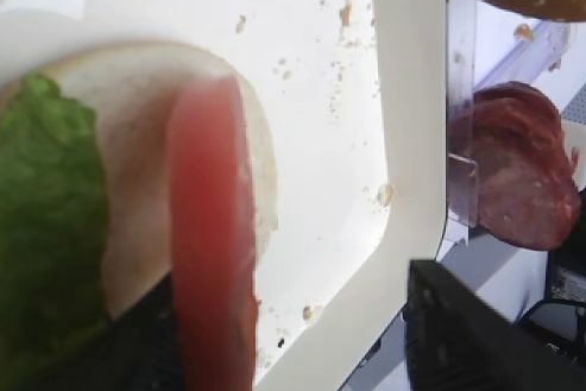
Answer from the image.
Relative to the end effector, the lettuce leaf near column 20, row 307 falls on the left.
